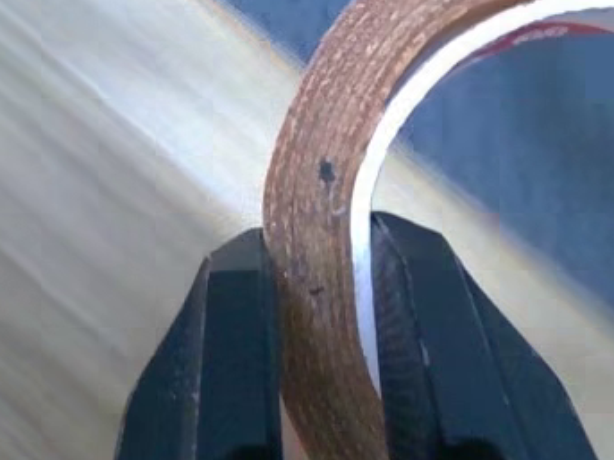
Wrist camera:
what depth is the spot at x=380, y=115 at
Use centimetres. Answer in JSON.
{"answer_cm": 10.0}
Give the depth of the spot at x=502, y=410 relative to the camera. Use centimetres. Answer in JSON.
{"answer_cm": 6.5}
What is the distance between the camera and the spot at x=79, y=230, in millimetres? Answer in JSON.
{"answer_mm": 246}
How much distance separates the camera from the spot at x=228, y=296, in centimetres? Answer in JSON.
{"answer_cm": 7.7}
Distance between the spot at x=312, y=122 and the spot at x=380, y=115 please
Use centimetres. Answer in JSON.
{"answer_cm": 1.0}
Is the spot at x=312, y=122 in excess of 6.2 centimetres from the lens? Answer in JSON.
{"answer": true}
